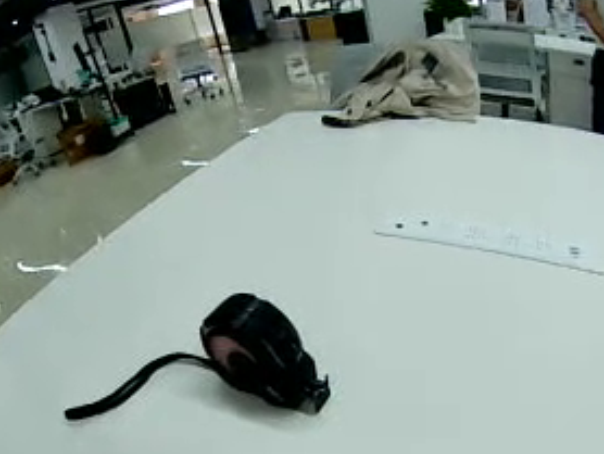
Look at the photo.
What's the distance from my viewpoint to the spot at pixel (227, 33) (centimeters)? approximately 620.9 cm
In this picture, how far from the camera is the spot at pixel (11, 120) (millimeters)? approximately 4610 mm
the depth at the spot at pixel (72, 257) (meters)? approximately 2.461 m
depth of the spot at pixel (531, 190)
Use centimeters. approximately 65.6 cm
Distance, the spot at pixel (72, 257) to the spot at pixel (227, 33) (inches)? approximately 189.0 in
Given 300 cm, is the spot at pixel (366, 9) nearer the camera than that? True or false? false
